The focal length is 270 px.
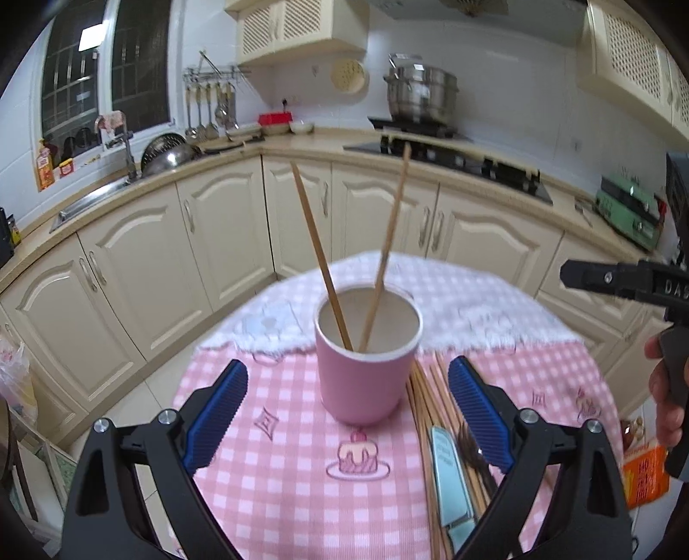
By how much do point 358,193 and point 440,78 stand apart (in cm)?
57.0

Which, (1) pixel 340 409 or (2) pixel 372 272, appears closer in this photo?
(1) pixel 340 409

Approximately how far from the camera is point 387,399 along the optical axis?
0.673ft

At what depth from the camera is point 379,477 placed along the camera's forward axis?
0.617 ft

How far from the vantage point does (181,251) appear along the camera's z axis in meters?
0.931

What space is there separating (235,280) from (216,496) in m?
1.219

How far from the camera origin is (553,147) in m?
0.797

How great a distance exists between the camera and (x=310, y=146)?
3.260 ft

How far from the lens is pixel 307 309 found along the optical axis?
35.1 cm

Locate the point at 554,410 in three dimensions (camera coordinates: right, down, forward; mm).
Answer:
(249, 146, 219)

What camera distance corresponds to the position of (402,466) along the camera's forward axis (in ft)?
0.641

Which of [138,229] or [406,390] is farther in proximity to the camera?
[138,229]

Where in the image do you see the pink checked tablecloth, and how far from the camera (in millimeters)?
(275, 482), 178 millimeters

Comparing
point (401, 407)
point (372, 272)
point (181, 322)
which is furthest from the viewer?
point (181, 322)

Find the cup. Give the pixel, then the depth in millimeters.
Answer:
[367,384], 181 millimeters

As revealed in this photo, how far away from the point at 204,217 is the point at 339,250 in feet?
1.962

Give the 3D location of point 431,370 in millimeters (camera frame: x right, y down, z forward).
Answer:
(95, 92, 278)

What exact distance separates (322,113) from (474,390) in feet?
5.681

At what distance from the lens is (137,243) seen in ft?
2.422
